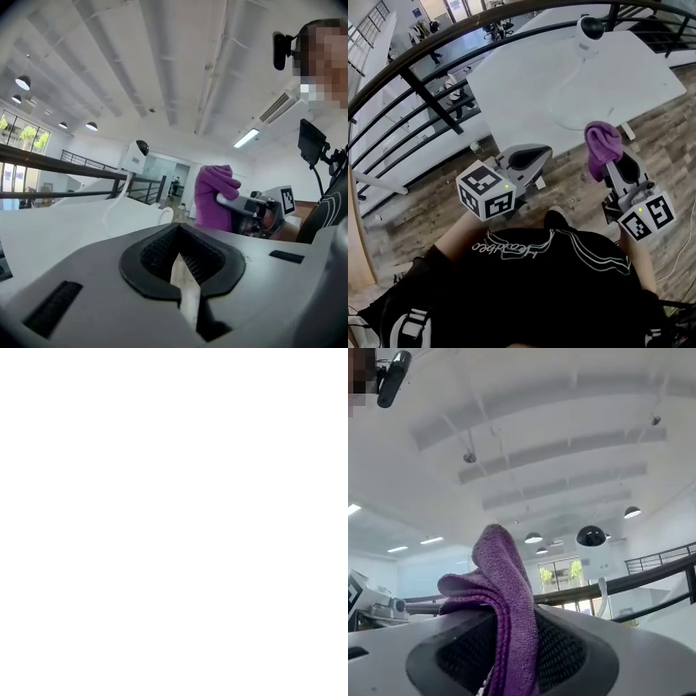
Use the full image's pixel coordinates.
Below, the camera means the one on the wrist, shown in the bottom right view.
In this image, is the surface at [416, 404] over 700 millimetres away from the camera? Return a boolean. True
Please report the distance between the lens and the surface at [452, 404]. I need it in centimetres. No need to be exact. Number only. 208
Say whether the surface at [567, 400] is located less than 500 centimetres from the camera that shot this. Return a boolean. True
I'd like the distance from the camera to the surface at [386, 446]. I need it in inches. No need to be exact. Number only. 79
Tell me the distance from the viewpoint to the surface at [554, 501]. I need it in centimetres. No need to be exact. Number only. 562
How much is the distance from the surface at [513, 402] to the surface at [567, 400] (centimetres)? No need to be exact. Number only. 91
